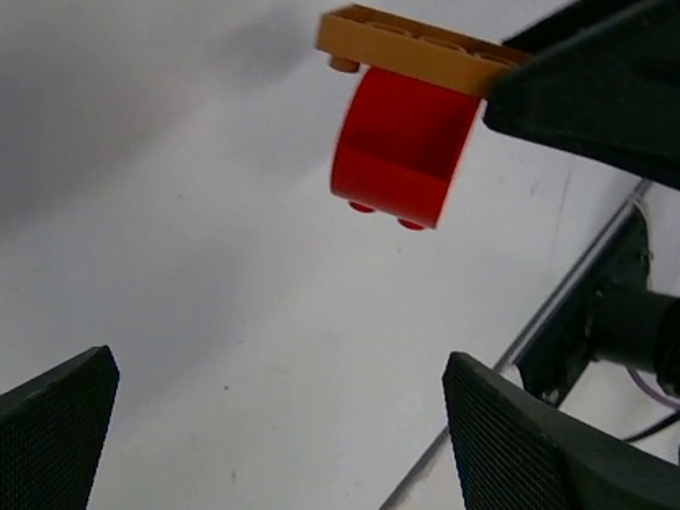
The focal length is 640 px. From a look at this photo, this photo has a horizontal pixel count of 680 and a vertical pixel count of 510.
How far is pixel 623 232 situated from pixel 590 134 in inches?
16.28

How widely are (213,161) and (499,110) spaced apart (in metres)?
0.132

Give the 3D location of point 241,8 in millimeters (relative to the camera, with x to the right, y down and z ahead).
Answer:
(-39, -95, 250)

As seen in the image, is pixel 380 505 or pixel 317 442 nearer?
pixel 317 442

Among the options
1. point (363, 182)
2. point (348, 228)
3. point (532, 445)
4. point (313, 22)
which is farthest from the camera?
point (348, 228)

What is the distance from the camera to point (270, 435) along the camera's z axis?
11.91 inches

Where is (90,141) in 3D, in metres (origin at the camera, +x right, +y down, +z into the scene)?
(-0.086, -0.039, 0.217)

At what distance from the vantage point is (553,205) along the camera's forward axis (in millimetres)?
456

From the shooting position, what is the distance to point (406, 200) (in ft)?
0.545

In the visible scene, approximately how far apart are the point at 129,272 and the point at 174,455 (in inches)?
3.31

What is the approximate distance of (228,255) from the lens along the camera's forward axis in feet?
0.874

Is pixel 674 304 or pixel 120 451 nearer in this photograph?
pixel 120 451

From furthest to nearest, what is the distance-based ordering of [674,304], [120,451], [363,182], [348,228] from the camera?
[674,304]
[348,228]
[120,451]
[363,182]

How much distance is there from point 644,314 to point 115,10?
0.415m

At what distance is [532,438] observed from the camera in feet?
0.311

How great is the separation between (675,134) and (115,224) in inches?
6.95

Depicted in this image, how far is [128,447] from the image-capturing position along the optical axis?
0.813 feet

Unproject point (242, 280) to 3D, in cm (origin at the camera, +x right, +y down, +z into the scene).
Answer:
(-4.2, 1.1, 27.4)

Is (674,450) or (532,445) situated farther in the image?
(674,450)

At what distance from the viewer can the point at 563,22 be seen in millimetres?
175

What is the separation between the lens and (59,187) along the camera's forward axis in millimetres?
212

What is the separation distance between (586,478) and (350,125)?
4.27 inches

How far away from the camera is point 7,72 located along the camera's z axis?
0.638 feet
